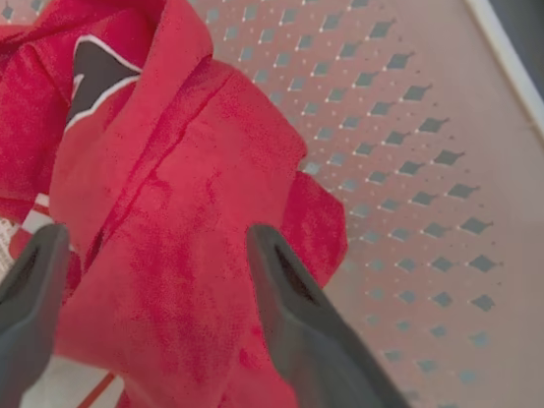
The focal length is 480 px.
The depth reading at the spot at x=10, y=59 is 164 mm.
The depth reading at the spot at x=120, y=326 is 117 mm.
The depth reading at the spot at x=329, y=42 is 163 mm.
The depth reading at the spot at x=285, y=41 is 171 mm.
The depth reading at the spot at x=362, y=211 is 187 mm.
